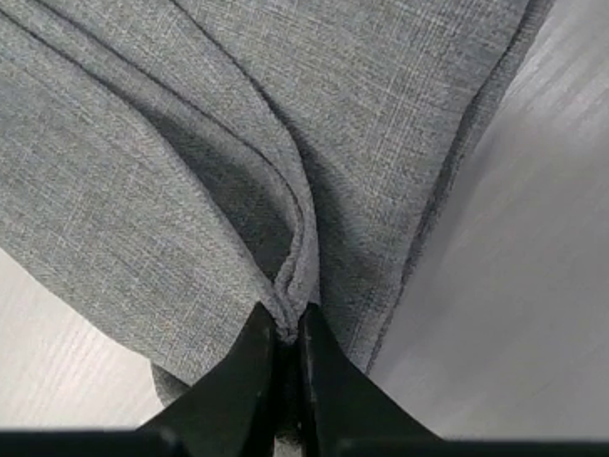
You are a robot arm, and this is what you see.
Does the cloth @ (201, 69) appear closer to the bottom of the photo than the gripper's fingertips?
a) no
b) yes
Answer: a
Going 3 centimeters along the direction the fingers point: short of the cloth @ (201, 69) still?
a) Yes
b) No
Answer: a
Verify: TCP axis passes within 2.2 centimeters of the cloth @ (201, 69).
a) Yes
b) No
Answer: b
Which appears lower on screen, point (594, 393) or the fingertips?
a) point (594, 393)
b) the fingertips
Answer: a
